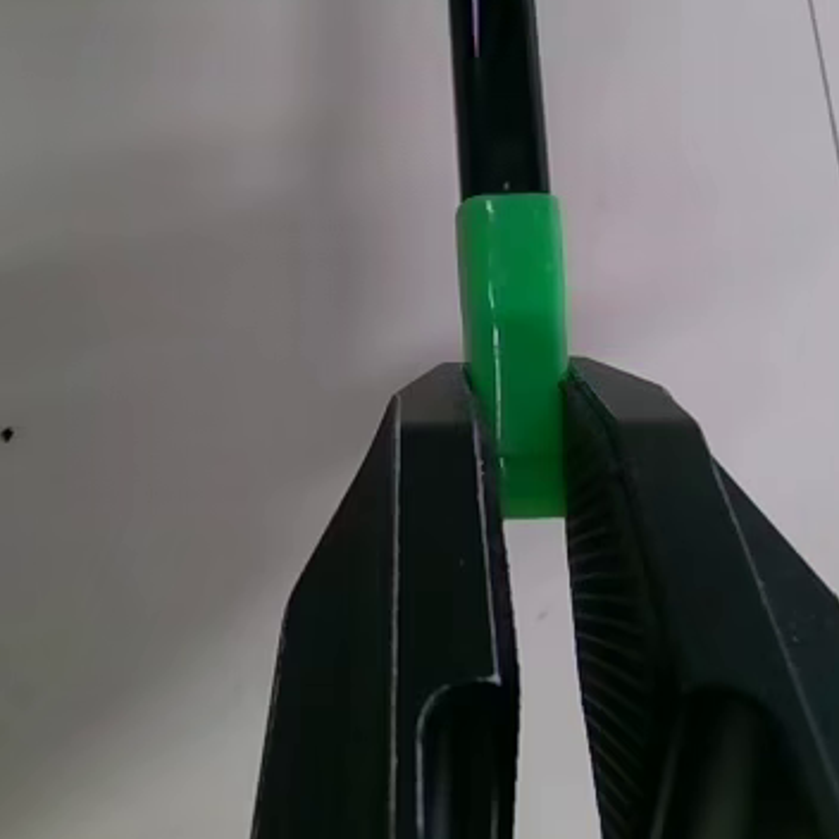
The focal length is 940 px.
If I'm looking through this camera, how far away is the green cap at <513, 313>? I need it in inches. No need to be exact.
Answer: 4in
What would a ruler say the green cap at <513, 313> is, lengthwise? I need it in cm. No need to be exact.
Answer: 3cm
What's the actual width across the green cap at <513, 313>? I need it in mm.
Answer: 10mm
